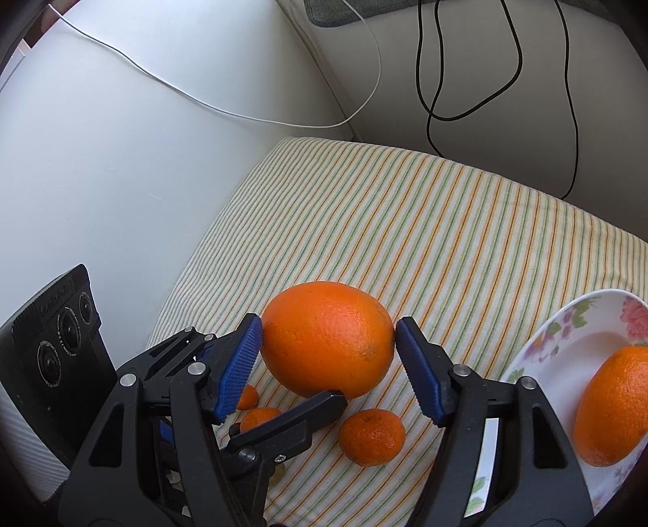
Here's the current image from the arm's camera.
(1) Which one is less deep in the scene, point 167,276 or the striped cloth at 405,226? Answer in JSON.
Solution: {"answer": "striped cloth at 405,226"}
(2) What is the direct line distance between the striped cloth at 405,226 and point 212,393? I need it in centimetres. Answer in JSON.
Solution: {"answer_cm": 16.5}
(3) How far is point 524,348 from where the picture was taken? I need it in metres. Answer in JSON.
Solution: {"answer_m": 0.100}
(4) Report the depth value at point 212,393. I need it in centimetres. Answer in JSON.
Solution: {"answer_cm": 6.3}
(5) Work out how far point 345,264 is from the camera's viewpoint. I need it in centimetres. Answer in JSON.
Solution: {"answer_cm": 19.0}
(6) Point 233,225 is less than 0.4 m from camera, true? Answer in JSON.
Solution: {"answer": true}
